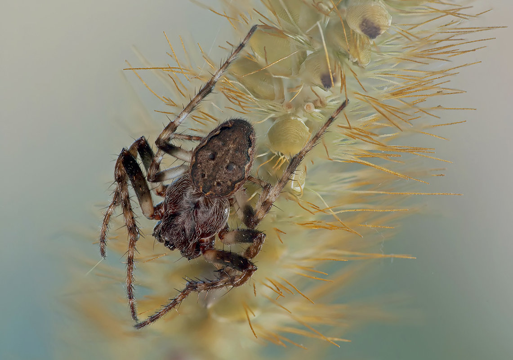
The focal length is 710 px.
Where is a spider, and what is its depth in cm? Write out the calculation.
Location: (200, 195)
Opposite edges: (132, 316), (257, 25)
Apparent size = √((257 − 132)² + (316 − 25)²) = 317 px
Actual size ≈ 1.6 cm
Distance = focal length × actual size / apparent size = 710 × 1.6 / 317 = 3.6 cm
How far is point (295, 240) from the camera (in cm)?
3.8
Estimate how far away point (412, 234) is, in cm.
4.7
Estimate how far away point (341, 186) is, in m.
0.040
